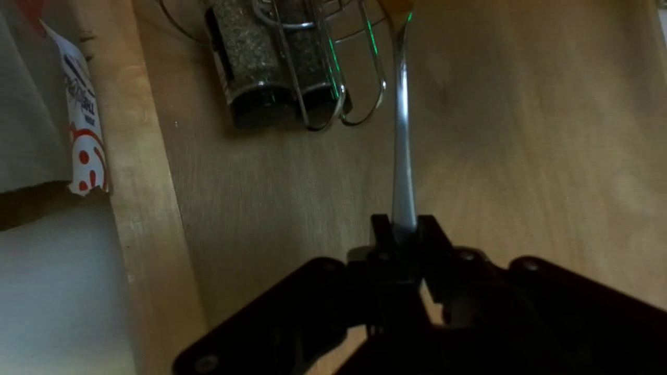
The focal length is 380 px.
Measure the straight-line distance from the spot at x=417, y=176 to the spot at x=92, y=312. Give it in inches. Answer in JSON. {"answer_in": 11.7}
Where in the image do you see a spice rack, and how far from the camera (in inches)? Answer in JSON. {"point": [292, 57], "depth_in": 10.7}
